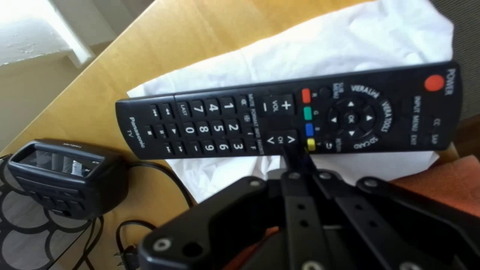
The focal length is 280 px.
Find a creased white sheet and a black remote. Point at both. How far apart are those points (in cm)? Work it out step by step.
Creased white sheet: pixel (380, 34), depth ≈ 14.7 cm
Black remote: pixel (384, 110), depth ≈ 15.3 cm
Gap across the image ≈ 4.0 cm
Depth gap = 15.3 - 14.7 = 0.6 cm
Total distance = √(gap across the image² + depth gap²) = √(4.0² + 0.6²) = 4.0 cm
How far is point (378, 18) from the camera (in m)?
0.145
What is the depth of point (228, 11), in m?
0.168
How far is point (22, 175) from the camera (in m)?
0.235
